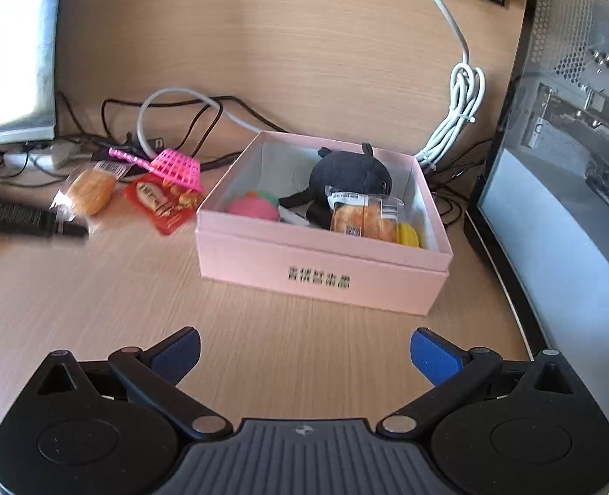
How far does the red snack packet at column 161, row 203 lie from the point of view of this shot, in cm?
around 32 cm
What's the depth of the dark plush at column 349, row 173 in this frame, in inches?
around 13 in
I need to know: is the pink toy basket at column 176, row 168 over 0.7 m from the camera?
nope
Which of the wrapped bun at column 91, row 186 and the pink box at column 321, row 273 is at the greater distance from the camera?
the wrapped bun
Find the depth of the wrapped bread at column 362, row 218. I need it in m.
around 0.28 m
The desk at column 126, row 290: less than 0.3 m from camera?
yep
